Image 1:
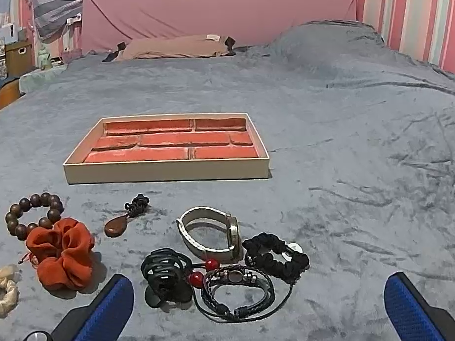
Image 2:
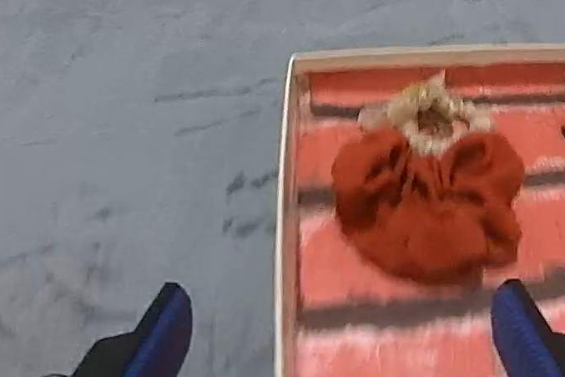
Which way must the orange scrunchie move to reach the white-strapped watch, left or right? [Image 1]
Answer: right
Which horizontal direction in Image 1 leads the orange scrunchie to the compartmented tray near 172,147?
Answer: right
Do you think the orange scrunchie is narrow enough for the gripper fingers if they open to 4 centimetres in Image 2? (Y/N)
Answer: N
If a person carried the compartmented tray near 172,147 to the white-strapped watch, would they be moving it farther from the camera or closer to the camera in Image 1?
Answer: closer
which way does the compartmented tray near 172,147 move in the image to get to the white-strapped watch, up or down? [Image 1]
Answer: down
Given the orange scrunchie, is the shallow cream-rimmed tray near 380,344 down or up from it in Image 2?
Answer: down
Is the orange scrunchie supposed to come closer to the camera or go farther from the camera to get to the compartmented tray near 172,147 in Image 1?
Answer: farther
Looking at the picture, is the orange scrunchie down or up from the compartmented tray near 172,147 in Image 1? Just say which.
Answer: down
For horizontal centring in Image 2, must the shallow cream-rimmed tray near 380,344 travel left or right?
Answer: left
